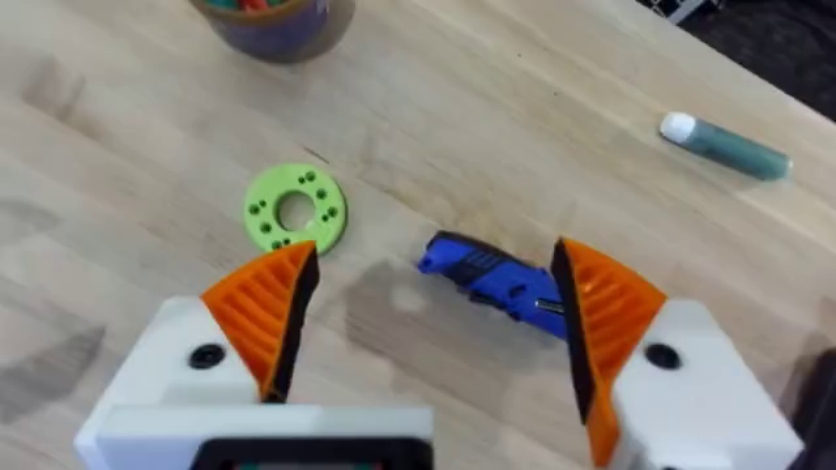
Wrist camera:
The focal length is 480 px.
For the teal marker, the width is 3.3 cm.
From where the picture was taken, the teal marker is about 47.8 cm away.
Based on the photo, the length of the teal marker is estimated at 13.7 cm.
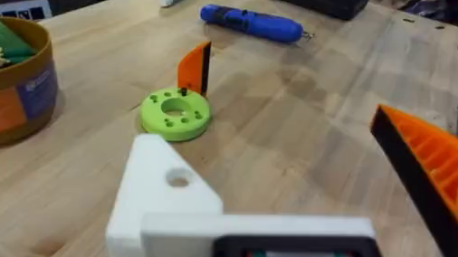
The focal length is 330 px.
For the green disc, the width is 8.7 cm.
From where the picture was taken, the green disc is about 43.5 cm away.
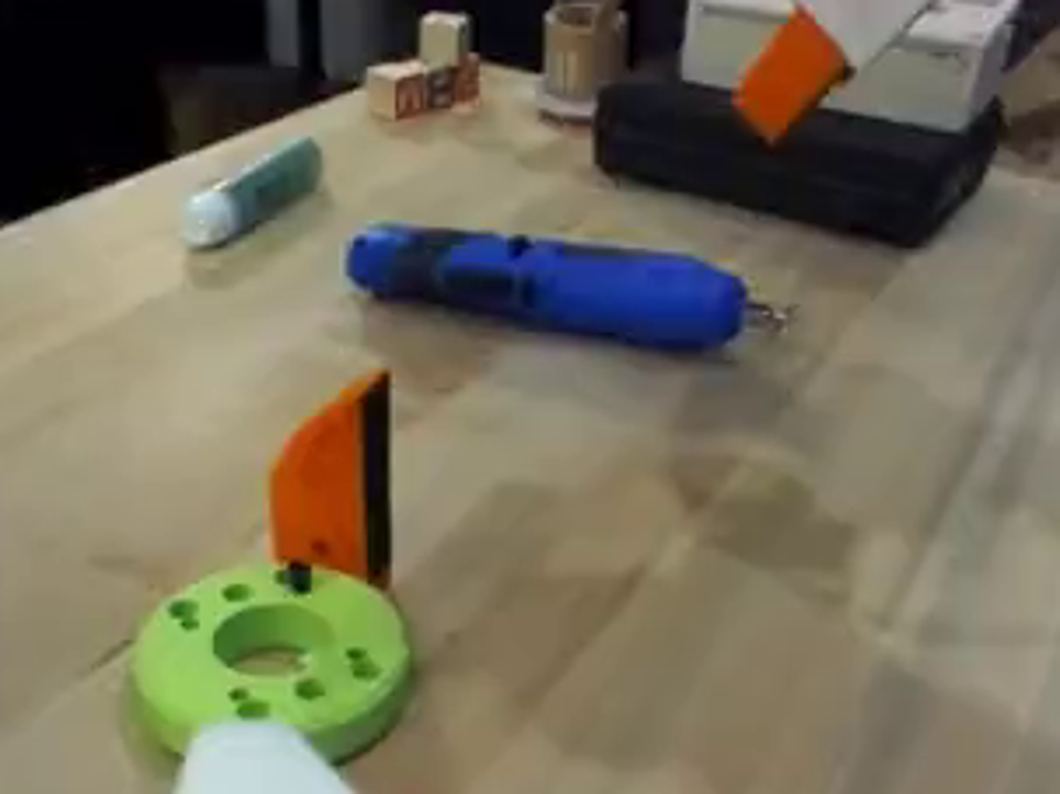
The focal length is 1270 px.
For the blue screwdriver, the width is 4.6 cm.
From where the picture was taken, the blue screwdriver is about 63.1 cm away.
